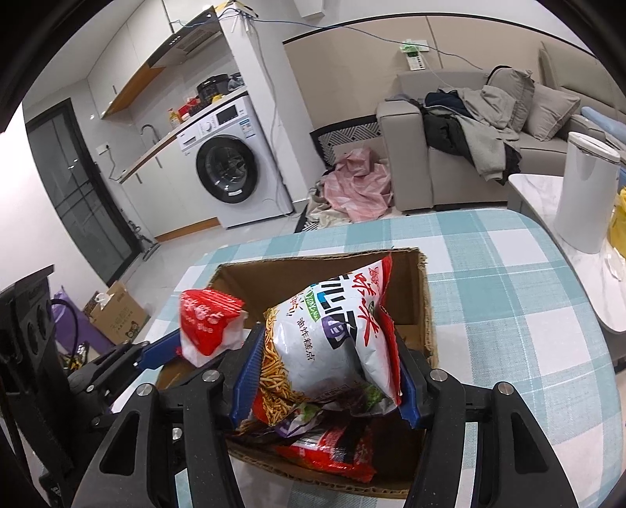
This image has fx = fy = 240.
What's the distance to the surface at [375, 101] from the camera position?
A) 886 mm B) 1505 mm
B)
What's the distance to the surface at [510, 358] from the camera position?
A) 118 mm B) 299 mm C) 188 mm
C)
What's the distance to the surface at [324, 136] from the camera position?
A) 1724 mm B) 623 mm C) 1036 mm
A)
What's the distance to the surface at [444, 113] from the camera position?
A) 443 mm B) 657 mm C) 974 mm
C)
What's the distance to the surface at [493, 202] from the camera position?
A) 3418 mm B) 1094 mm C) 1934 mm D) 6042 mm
B)
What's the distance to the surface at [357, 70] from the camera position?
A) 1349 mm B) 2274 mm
A)
